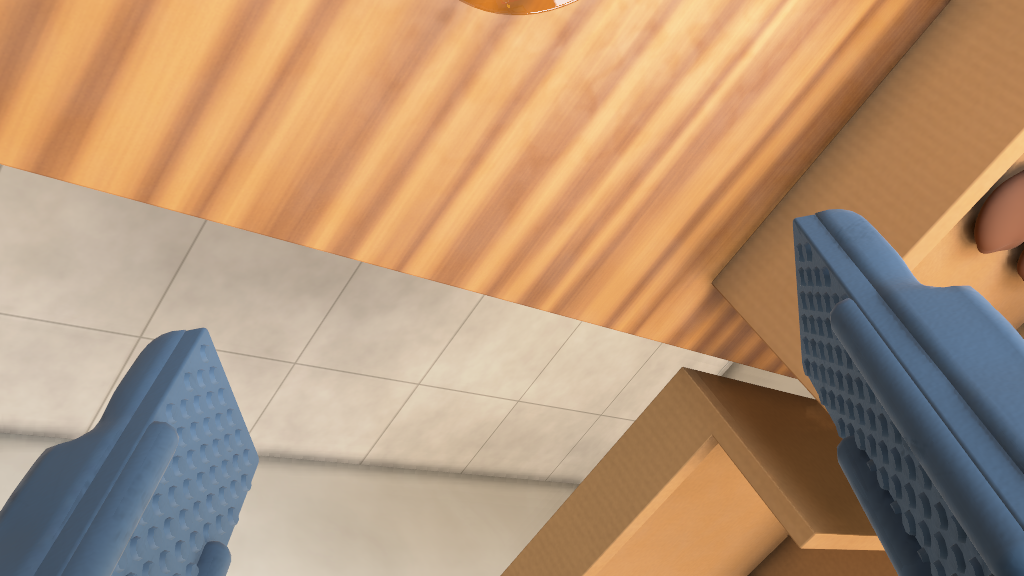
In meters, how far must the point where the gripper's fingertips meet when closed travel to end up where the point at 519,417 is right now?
2.074

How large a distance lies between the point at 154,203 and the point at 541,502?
1908 millimetres

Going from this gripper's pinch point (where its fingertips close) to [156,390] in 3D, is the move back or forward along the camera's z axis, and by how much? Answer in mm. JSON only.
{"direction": "back", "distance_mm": 19}

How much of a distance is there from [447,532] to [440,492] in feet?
0.402

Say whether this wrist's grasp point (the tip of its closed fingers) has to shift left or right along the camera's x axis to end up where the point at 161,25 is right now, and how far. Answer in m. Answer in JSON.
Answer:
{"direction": "left", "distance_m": 0.191}

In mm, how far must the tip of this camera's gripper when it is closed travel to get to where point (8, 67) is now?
439

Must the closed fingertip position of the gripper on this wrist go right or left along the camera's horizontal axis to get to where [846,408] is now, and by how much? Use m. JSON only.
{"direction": "right", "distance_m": 0.047}

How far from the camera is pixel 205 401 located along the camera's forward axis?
0.145 metres

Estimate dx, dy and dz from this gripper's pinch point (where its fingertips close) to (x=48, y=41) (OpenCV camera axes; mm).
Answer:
(-242, -139, 329)

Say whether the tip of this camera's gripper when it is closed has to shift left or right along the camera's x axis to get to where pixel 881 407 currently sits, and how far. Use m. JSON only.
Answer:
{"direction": "right", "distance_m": 0.045}

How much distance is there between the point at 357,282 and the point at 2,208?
1.947ft

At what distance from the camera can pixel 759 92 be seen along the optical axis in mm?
749

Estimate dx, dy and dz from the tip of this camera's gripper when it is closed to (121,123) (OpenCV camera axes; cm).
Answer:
(-22.4, -10.4, 37.5)

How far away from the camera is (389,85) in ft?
1.938

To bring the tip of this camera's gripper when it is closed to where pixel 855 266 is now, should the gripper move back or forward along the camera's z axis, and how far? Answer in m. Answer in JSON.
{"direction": "back", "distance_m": 0.028}

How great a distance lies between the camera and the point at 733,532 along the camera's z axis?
1.294 meters

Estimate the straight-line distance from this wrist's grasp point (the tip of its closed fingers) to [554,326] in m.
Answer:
1.886

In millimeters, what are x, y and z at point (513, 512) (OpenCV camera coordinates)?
(4, 548, 2249)

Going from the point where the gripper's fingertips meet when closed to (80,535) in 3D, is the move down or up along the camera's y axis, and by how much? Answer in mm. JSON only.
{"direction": "down", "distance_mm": 19}

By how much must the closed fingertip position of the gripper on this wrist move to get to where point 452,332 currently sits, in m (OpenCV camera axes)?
(-0.122, 0.082, 1.744)
